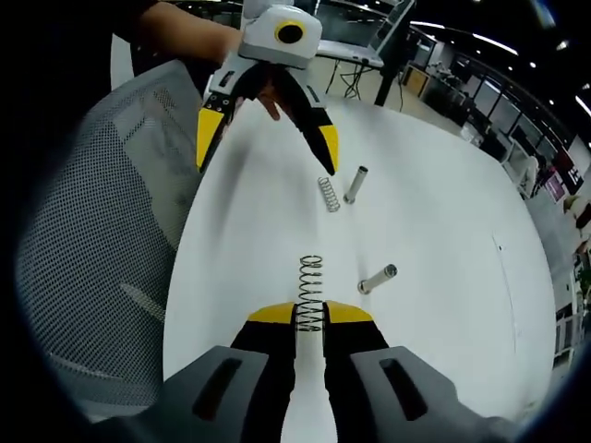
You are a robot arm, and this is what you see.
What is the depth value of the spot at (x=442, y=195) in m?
0.312 metres
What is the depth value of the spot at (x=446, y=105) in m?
3.144 metres
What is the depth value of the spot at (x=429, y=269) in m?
0.216 metres
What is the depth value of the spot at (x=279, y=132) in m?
0.335 metres
